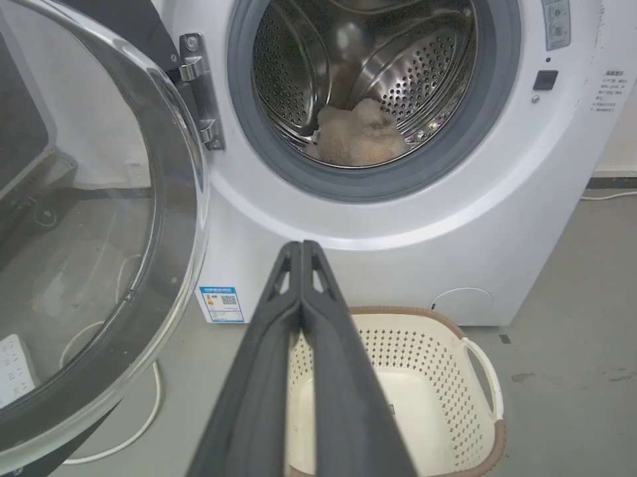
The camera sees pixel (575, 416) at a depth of 526 millimeters.
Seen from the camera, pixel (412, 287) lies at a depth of 565 millimeters.
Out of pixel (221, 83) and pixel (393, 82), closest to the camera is pixel (221, 83).
